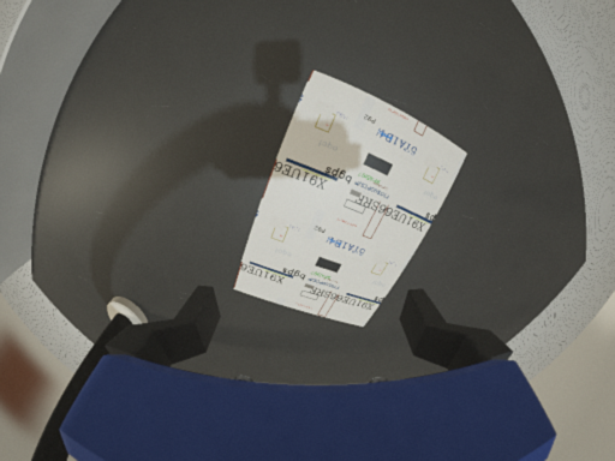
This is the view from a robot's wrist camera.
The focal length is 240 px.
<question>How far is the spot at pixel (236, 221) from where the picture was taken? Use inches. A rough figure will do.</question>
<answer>11 inches</answer>
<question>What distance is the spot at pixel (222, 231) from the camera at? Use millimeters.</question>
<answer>294 millimeters</answer>
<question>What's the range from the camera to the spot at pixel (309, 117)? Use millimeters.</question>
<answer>240 millimeters</answer>
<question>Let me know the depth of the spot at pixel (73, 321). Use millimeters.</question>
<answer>398 millimeters</answer>
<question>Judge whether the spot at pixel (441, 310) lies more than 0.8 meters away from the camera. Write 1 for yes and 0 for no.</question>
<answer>0</answer>
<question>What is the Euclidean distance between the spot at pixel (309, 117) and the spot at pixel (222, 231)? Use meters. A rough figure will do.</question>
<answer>0.17 meters</answer>
